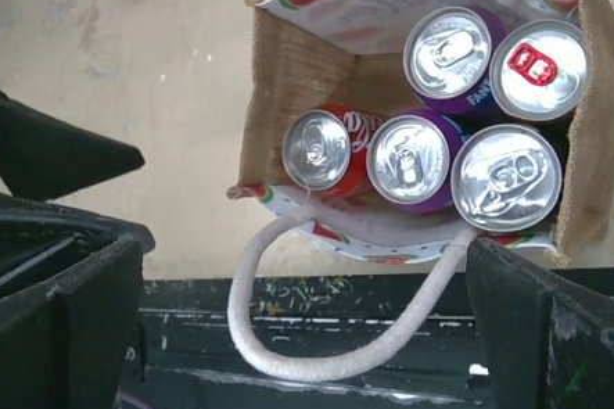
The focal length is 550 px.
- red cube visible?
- Nope
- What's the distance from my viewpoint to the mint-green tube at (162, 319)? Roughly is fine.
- I can't spot any mint-green tube.
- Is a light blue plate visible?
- Nope
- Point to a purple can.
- (409, 160)
